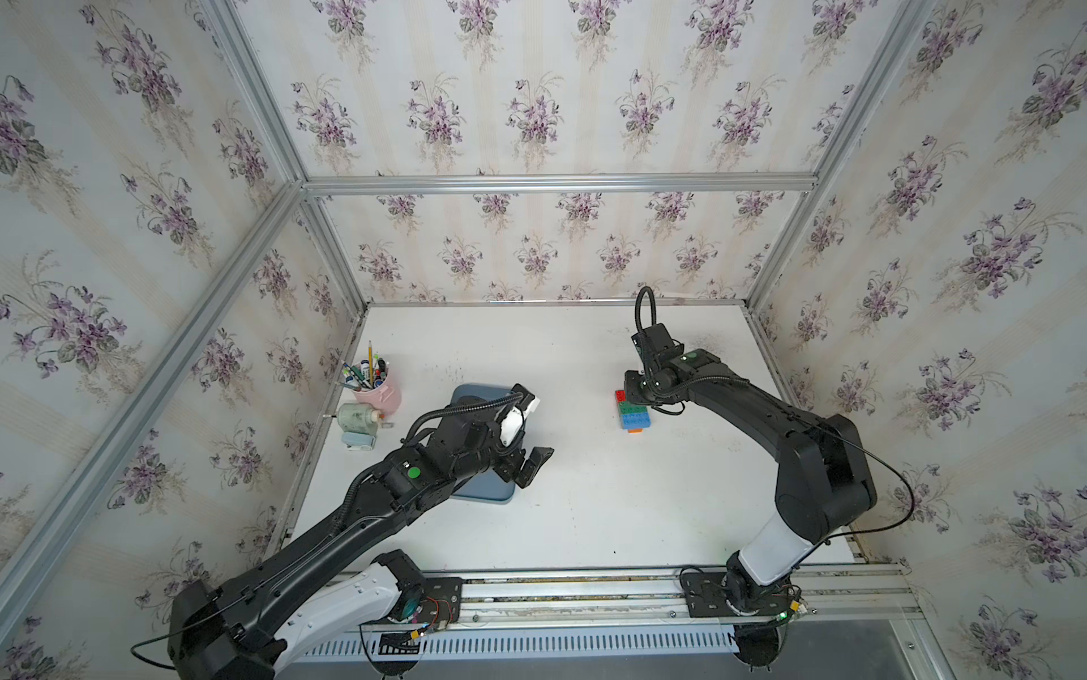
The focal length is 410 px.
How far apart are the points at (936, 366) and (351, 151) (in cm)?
123.1
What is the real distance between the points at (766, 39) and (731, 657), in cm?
112.0
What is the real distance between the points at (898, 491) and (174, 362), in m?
1.266
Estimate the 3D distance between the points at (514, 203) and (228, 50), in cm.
60.3
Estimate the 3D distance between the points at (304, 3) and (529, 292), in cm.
78.0
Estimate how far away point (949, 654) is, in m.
0.697
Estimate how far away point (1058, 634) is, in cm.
55.4
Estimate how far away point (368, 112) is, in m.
0.870
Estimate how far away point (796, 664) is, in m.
0.696
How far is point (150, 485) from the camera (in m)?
0.612
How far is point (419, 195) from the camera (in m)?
1.023
